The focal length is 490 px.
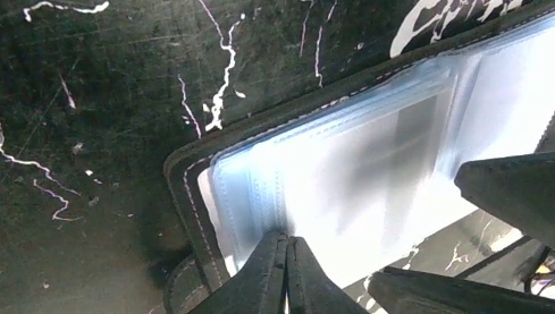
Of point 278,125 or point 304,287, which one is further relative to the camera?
point 278,125

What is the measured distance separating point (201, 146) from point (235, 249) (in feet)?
0.14

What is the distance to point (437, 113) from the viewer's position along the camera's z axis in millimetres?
151

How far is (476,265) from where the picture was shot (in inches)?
12.76

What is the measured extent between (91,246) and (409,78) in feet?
0.31

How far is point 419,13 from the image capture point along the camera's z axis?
0.13 metres

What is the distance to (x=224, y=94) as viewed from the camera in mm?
111

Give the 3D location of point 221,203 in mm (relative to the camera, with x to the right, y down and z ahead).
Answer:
(-15, 12, 130)

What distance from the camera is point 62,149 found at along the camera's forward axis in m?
0.10

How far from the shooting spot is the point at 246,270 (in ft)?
0.36

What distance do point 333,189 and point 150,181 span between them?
0.06m

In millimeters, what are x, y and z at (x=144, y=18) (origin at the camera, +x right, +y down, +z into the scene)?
(-24, -25, 90)

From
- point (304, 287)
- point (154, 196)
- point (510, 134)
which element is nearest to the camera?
point (304, 287)

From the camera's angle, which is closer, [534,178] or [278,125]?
[278,125]

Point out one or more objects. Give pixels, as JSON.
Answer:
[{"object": "clear pockets", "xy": [364, 168]}]

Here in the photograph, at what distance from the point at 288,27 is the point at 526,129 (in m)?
0.13

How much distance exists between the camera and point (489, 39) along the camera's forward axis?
14.4 cm

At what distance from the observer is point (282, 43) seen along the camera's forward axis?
0.360ft
